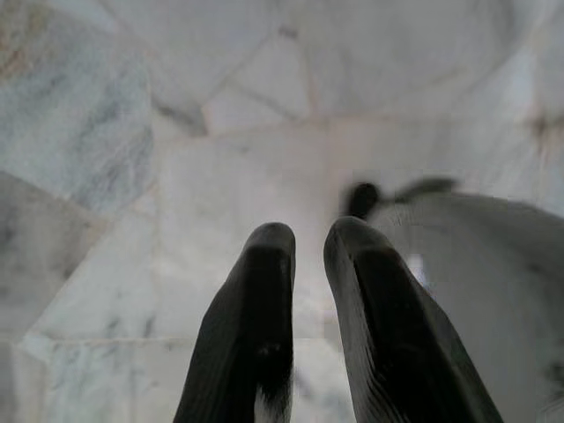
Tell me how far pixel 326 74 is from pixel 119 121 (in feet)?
1.331

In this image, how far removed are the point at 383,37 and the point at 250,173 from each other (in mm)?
347

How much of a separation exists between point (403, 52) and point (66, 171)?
0.686m

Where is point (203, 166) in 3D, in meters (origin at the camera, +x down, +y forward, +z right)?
(-0.082, 0.687, -0.158)

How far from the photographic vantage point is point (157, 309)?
72.2cm

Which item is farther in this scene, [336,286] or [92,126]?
[92,126]

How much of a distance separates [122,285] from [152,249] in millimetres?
101

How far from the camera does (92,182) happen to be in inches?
27.85

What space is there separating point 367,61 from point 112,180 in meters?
0.538

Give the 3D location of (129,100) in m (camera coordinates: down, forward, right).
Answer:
(-0.210, 0.686, -0.300)

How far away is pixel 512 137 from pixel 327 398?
612mm

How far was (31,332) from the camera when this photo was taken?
2.473 feet

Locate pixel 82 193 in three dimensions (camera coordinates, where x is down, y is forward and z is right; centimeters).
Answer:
(-3.1, 71.1, -40.6)

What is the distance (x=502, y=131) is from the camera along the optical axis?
65.9cm

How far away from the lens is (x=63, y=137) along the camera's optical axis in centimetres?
70.4

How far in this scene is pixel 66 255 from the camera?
0.728m

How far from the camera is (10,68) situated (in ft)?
2.299

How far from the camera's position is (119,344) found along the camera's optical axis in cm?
73.6

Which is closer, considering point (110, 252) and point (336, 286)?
point (336, 286)

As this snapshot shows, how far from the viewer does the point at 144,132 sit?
0.689 meters

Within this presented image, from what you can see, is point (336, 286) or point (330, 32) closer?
point (336, 286)
